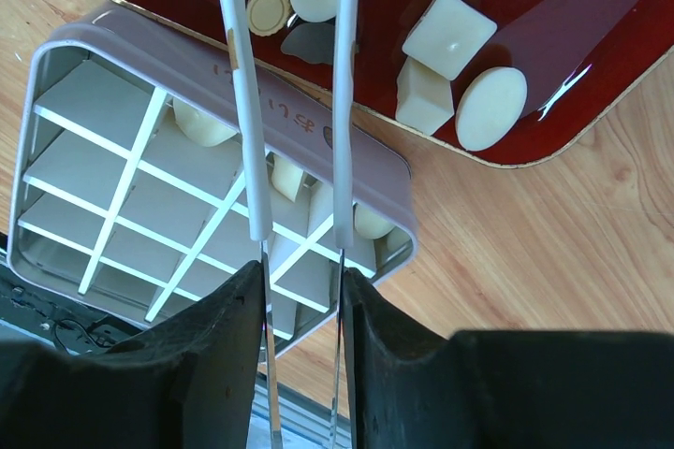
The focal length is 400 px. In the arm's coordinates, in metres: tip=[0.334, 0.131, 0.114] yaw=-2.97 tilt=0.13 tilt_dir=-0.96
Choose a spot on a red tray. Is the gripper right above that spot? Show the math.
Red tray: pixel (585, 46)
Where the gripper would land: (318, 131)
Error right in the image ≈ 0.119 m
Error up in the image ≈ 0.049 m
Image right, in the arm's axes = (cos(yaw), sin(yaw)) = (cos(-2.97), sin(-2.97)) = (-0.985, -0.171)
Image up, in the arm's axes = (-sin(yaw), cos(yaw)) = (0.171, -0.985)
Move = error right · image right + error up · image up = 0.119 · (-0.985, -0.171) + 0.049 · (0.171, -0.985) = (-0.109, -0.069) m
Target = tip + move = (0.334, 0.131) + (-0.109, -0.069) = (0.225, 0.062) m
Length of the move = √((-0.109)² + (-0.069)²) = 0.129 m
Lined up (within 0.02 m)? 0.129 ≥ 0.02, so no
